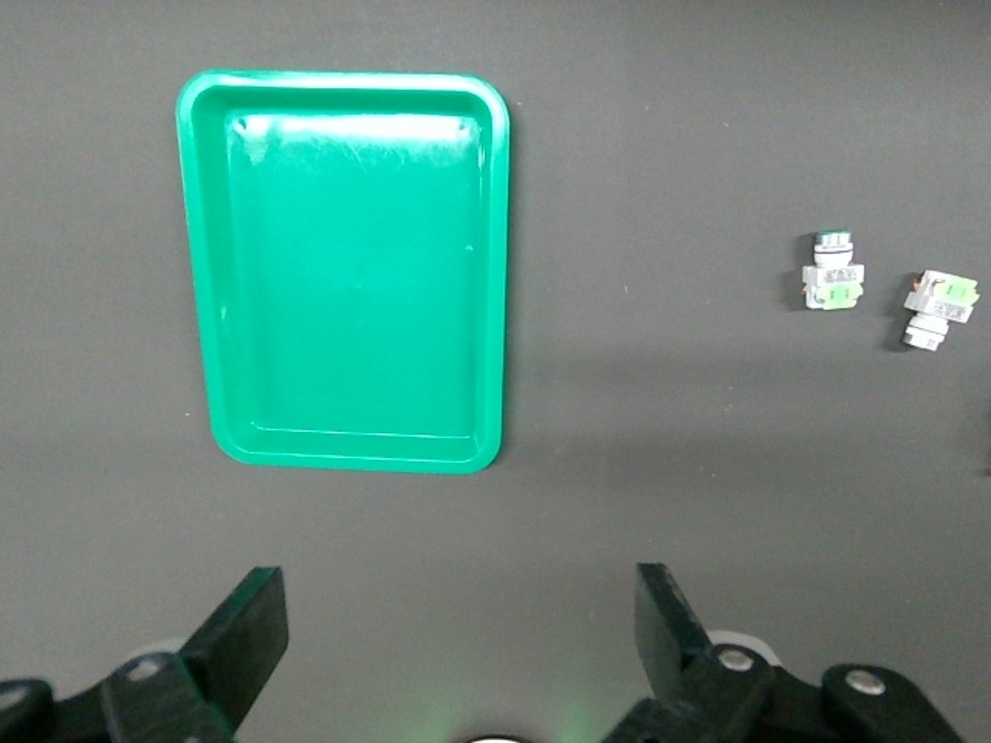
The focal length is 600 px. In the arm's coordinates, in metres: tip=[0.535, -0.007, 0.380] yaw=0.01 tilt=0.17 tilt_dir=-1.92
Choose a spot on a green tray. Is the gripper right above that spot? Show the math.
Green tray: pixel (349, 192)
Going straight down, the gripper lands at: (513, 342)
Error right in the picture ~ -0.136 m
Error up in the picture ~ 0.131 m
Picture right, in the arm's axes = (cos(yaw), sin(yaw)) = (cos(0.01), sin(0.01)) = (1.000, 0.010)
Picture up, in the arm's axes = (-sin(yaw), cos(yaw)) = (-0.010, 1.000)
Move = error right * picture right + error up * picture up = -0.136 * (1.000, 0.010) + 0.131 * (-0.010, 1.000) = (-0.137, 0.130) m
Target = tip + move = (0.535, -0.007) + (-0.137, 0.130) = (0.398, 0.123) m
Length of the move = sqrt((-0.137)**2 + 0.130**2) = 0.189 m
Lined up (within 0.02 m)? 0.189 >= 0.02, so no
